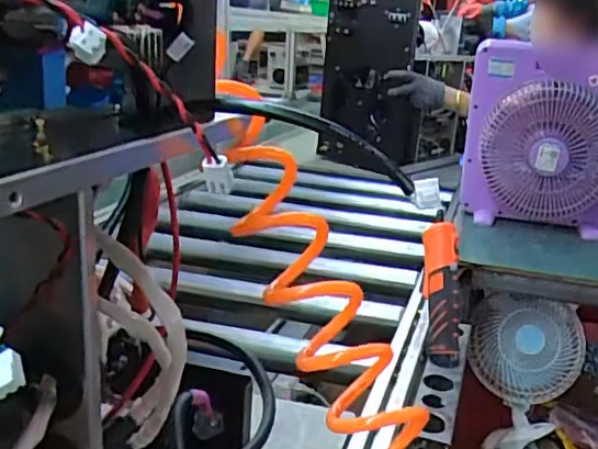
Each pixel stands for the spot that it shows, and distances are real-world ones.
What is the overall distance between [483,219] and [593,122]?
273 millimetres

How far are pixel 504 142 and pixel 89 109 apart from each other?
928 mm

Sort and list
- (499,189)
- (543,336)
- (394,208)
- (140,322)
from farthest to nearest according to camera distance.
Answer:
1. (394,208)
2. (499,189)
3. (543,336)
4. (140,322)

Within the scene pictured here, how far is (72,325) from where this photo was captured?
34.8 cm

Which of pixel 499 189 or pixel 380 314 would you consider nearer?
pixel 380 314

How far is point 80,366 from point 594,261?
936 millimetres

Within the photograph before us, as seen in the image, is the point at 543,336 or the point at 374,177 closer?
the point at 543,336

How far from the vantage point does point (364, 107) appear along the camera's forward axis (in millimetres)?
1622

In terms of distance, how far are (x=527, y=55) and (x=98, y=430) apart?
1.013 meters

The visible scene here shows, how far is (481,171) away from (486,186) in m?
0.030

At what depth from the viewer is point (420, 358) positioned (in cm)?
80.0

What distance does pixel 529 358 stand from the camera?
1.105 metres

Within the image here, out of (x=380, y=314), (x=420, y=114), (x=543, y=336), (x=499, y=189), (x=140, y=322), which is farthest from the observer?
(x=420, y=114)

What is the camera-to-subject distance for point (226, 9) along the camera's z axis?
1.617m

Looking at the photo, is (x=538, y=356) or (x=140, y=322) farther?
(x=538, y=356)

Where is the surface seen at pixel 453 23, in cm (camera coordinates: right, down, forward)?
(41.3, -53.8, 167.3)

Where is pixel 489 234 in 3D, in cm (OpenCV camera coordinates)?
(35.7, 1.9, 116.8)

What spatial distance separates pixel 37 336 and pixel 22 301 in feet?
0.068

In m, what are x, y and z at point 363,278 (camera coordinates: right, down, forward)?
(0.113, 0.093, 1.103)

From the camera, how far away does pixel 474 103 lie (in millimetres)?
1184

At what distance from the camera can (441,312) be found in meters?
0.836

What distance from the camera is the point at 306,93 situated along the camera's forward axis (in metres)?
2.875

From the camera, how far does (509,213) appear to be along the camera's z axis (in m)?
1.211
